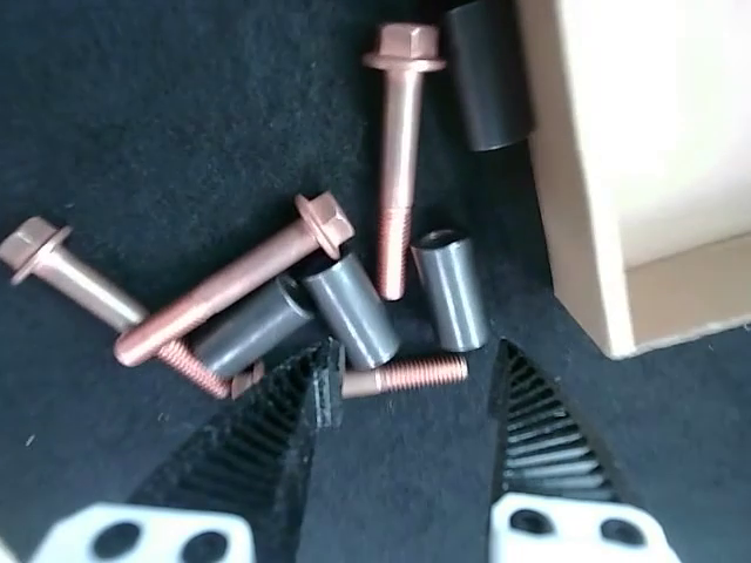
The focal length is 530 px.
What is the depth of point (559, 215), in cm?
15.2
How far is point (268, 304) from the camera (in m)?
0.164
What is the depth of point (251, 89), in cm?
15.0
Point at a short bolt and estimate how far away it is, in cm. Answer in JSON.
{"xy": [404, 373], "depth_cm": 18.2}
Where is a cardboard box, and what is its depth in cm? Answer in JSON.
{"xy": [574, 176], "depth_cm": 13.0}
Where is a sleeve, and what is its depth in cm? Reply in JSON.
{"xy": [452, 290], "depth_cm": 16.6}
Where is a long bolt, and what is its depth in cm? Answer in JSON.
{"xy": [399, 153], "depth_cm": 14.9}
